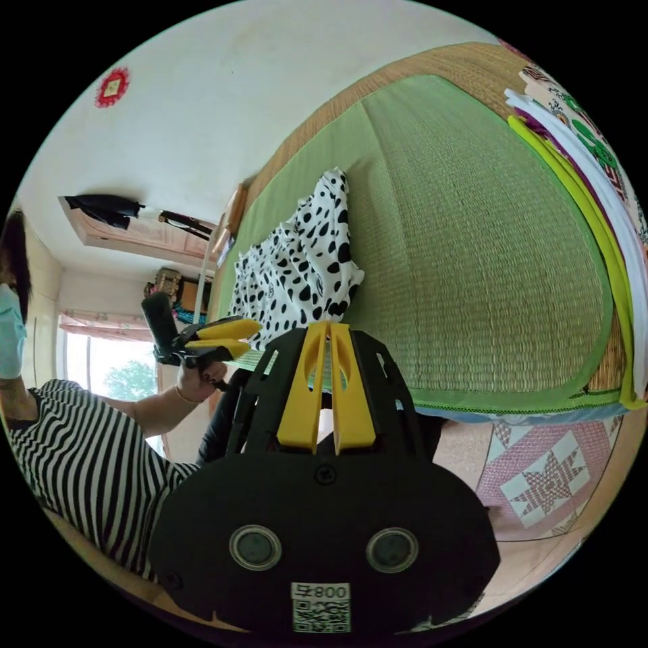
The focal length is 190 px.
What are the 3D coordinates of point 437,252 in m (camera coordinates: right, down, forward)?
(0.135, -0.093, 0.192)

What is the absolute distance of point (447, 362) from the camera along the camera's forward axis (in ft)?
0.581

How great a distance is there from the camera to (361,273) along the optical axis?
0.258 metres

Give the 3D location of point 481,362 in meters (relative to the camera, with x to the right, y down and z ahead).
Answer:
(0.159, 0.032, 0.150)

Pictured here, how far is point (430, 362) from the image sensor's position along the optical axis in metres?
0.191

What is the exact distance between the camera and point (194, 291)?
7.938ft

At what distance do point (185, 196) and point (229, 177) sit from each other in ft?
1.380

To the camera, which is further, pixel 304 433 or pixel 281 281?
pixel 281 281

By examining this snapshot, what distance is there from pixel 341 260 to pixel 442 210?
0.526ft

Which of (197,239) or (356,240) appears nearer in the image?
(356,240)

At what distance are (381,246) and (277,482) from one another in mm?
284

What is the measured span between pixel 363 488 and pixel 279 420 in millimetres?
38

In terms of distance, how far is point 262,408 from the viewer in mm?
68

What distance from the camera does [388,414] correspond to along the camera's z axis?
0.067 meters

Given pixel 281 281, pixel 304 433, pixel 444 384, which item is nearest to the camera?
pixel 304 433

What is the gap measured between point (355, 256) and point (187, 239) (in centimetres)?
224.5

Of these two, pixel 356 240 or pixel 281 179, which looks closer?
pixel 356 240

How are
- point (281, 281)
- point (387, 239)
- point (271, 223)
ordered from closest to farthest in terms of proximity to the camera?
point (387, 239)
point (281, 281)
point (271, 223)

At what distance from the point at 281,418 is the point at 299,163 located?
0.762m

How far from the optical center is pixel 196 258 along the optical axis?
208.2 centimetres

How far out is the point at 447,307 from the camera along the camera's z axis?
0.598 ft

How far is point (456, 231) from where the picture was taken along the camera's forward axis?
173 mm

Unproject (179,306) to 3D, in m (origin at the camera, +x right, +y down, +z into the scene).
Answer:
(-2.088, -0.357, 2.244)
